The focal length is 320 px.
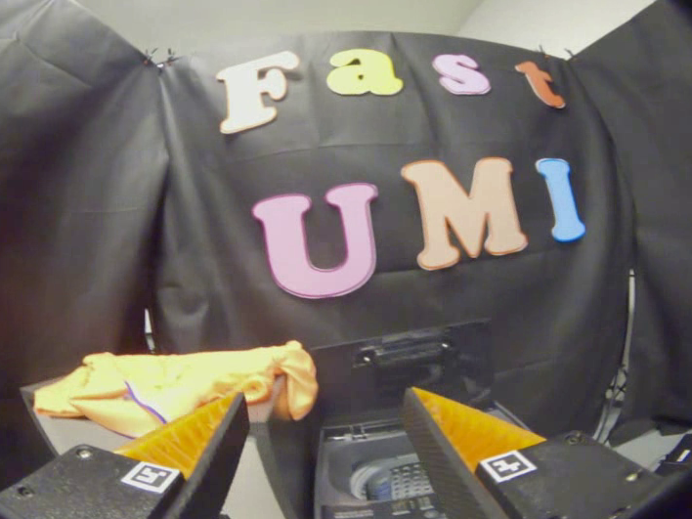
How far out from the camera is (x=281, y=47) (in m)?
0.809

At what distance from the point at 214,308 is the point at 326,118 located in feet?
2.136

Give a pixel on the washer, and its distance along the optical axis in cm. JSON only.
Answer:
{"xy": [378, 495], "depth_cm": 35.7}

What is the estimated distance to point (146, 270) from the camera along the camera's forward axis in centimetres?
70.2

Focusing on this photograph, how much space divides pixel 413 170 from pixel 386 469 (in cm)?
75.4

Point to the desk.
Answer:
[70,434]

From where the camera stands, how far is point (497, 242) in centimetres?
77.2

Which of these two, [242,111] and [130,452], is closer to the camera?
[130,452]

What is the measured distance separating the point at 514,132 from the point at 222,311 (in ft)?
3.370

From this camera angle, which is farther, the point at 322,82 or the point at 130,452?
the point at 322,82

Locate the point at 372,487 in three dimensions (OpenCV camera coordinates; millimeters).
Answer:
(50, 412, 381)

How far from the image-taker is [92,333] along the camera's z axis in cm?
51.1

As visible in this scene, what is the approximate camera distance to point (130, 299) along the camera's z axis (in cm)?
63.7

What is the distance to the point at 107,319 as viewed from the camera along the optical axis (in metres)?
0.556

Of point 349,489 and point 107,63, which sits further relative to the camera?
point 107,63

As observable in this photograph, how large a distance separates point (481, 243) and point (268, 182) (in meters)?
0.575

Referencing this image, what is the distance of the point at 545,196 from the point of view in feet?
2.609

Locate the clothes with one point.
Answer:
[173,387]

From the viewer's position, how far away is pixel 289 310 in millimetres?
787

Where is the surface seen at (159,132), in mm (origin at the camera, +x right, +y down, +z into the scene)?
(-537, -432, 752)
